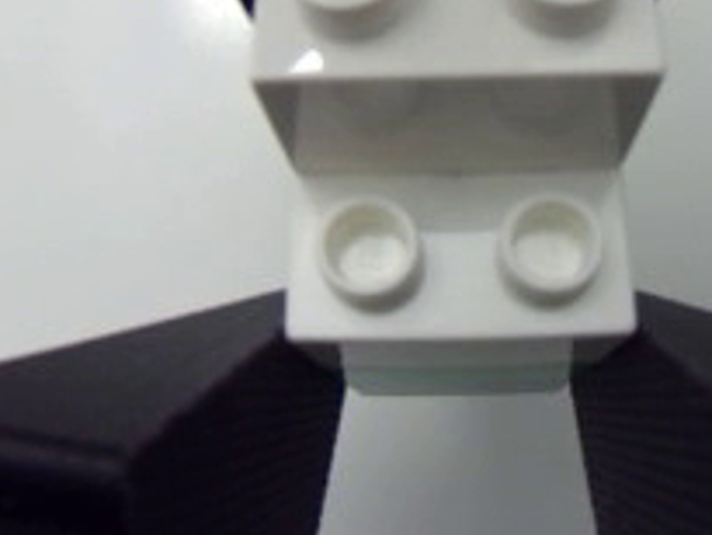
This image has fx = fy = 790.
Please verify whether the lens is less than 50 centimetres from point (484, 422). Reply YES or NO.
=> YES
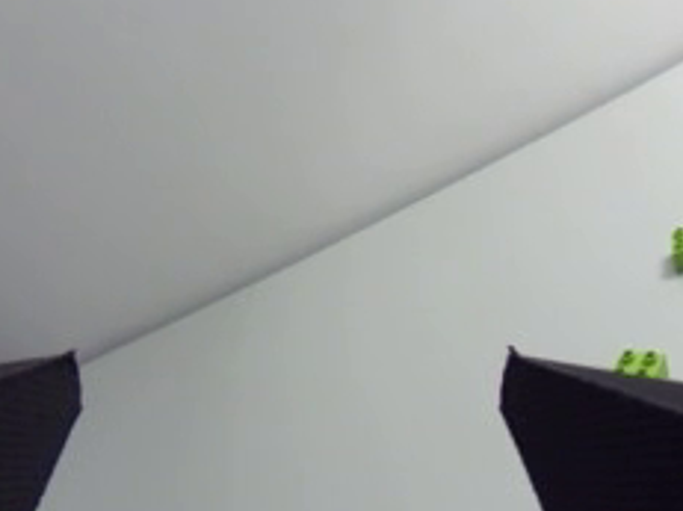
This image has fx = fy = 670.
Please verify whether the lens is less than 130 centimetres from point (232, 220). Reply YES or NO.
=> YES
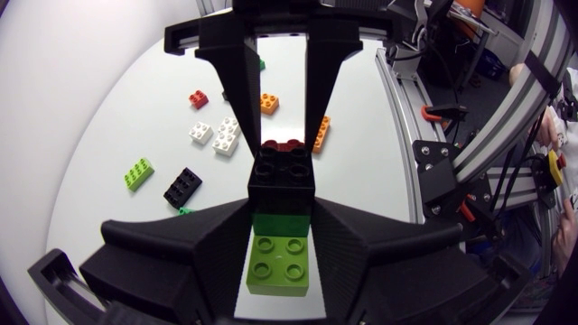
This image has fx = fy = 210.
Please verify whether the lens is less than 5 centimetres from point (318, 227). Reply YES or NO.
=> NO
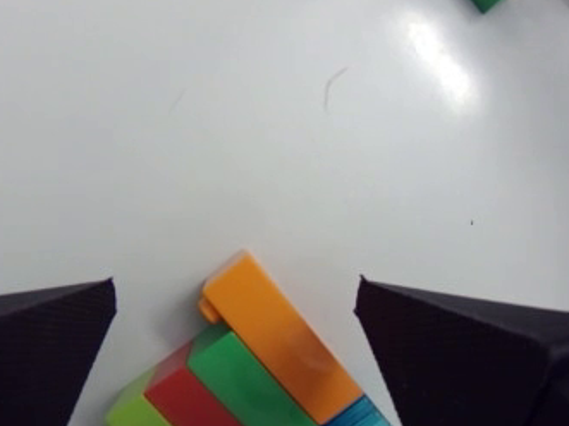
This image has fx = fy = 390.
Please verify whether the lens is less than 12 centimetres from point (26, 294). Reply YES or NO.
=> YES
